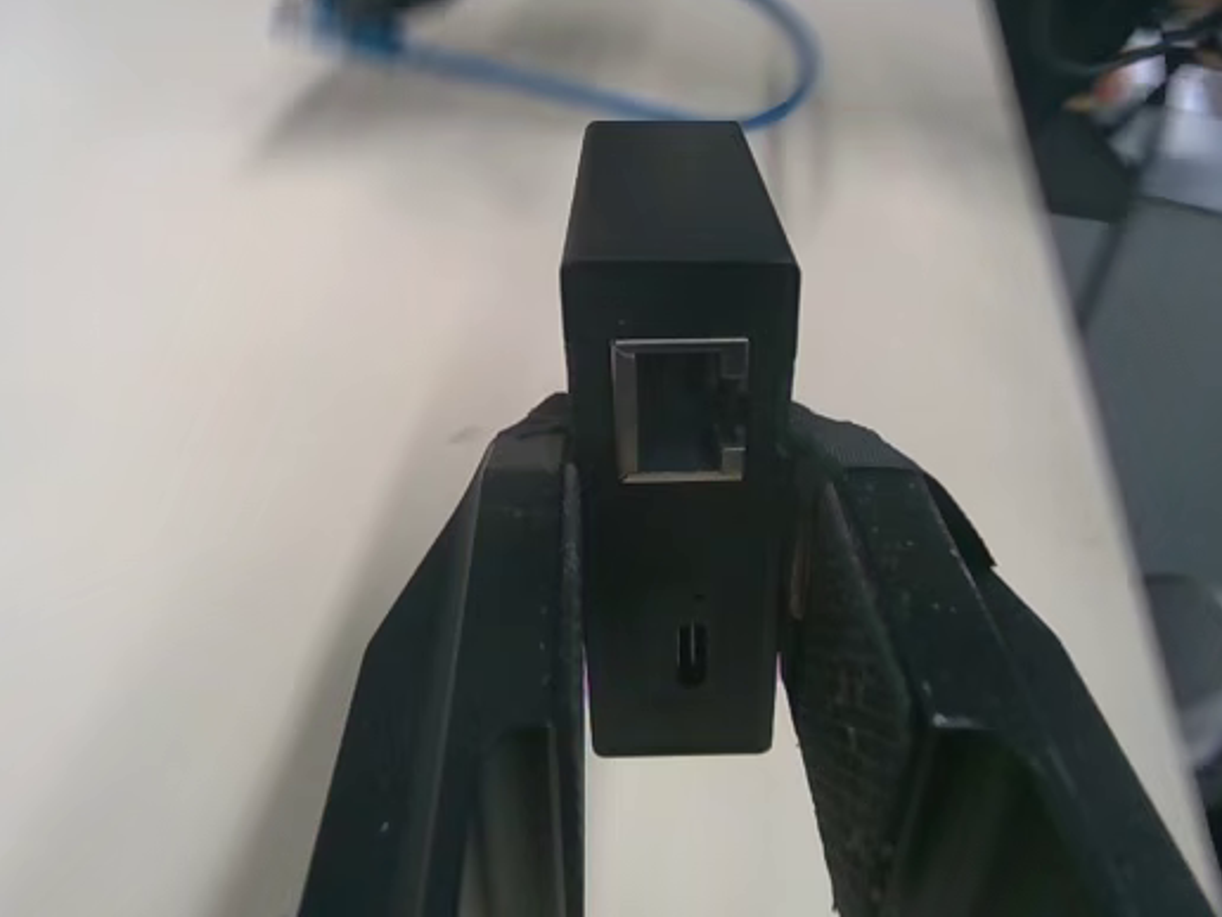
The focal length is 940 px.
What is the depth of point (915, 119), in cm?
37.9
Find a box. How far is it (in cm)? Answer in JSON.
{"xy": [678, 323], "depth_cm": 7.8}
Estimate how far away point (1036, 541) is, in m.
0.231
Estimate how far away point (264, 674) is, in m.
0.165
